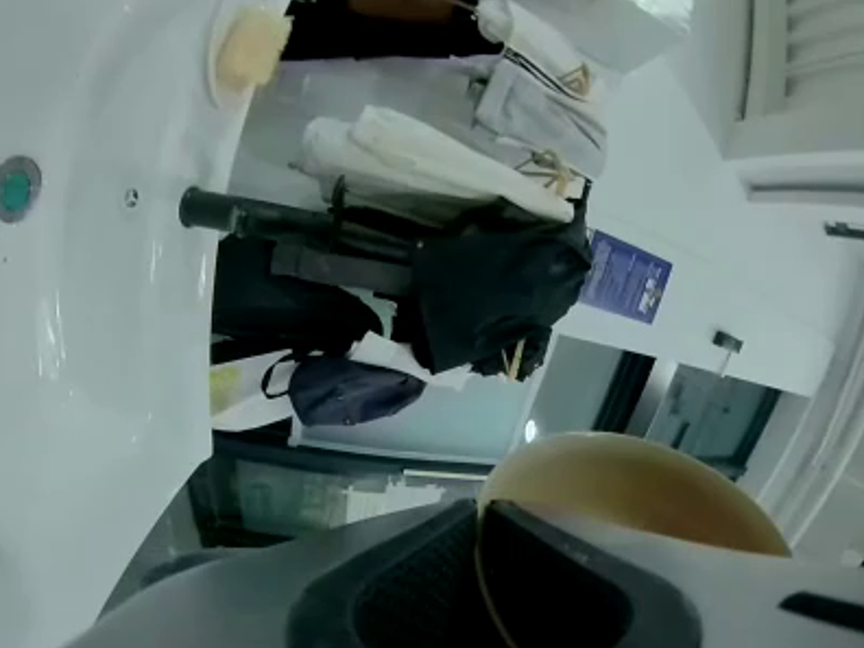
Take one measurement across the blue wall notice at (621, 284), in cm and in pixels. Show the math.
Actual size: about 28.7 cm
Edge pixels: (612, 311), (634, 246)
Apparent size = sqrt((634 - 612)^2 + (311 - 246)^2) = 69 px
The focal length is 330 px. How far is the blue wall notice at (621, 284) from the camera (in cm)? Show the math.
Distance from the camera = focal length * actual size / apparent size = 330 * 28.7 / 69 = 137.3 cm
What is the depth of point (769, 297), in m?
1.589
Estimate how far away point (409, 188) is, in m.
0.765
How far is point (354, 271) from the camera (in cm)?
74.3
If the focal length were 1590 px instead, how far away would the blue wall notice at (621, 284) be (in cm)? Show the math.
Distance from the camera = focal length * actual size / apparent size = 1590 * 28.7 / 69 = 661.3 cm
